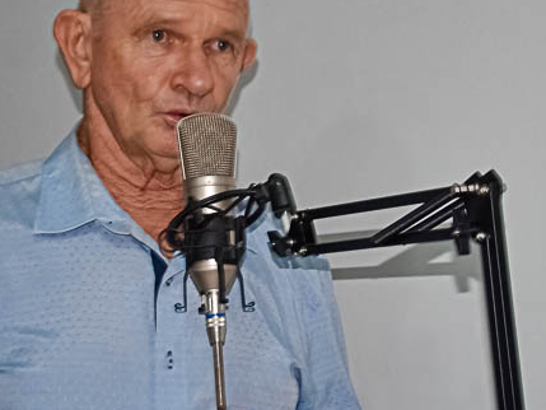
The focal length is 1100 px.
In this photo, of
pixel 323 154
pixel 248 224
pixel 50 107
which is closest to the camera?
pixel 248 224

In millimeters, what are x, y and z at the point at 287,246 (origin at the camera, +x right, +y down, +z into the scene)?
(17, 49, 1309)

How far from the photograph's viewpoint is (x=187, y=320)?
1551 mm

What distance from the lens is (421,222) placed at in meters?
1.19

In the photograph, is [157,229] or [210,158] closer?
[210,158]

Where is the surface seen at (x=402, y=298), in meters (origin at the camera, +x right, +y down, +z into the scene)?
(0.21, 0.15, 1.77)

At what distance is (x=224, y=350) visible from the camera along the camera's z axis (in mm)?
1554

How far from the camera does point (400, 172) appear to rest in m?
1.77

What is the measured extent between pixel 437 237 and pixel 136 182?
0.59m

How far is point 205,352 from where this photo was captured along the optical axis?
1547 millimetres

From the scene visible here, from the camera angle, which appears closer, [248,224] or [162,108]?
[248,224]

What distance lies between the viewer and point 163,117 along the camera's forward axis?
1.58m

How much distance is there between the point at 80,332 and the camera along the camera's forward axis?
1516 millimetres

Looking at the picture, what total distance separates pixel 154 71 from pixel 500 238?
2.06 ft

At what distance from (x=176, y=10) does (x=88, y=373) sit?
53cm

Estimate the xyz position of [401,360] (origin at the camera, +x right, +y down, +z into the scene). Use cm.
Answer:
(21, 25, 177)

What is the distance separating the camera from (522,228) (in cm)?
163

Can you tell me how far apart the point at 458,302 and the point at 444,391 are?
0.14 meters

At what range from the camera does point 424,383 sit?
174 cm

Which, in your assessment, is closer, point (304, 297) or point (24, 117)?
point (304, 297)

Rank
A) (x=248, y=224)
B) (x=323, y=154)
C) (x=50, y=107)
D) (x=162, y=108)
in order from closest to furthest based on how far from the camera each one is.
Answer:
(x=248, y=224) < (x=162, y=108) < (x=323, y=154) < (x=50, y=107)

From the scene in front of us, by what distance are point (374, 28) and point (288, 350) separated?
562 millimetres

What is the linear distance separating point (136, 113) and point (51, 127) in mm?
714
